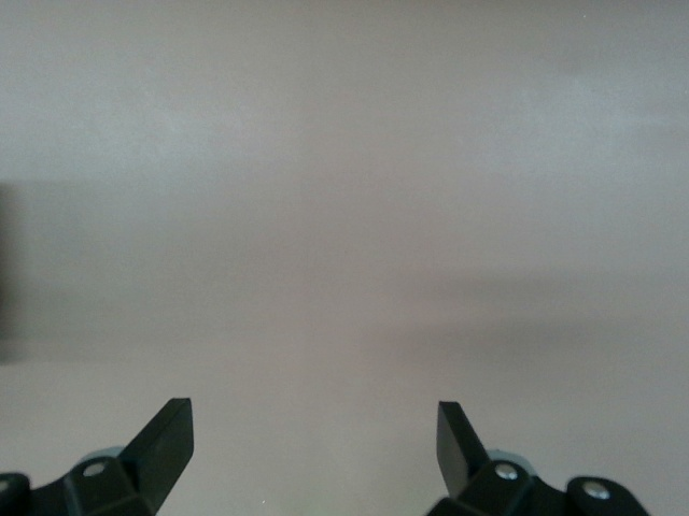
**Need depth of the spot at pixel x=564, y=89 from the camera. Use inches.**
21.4

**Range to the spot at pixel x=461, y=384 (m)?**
0.606

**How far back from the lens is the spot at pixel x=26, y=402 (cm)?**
59.5

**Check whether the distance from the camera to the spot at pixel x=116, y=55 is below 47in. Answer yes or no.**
yes

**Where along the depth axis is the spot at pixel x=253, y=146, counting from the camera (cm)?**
54.7

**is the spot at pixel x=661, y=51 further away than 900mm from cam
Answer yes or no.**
no

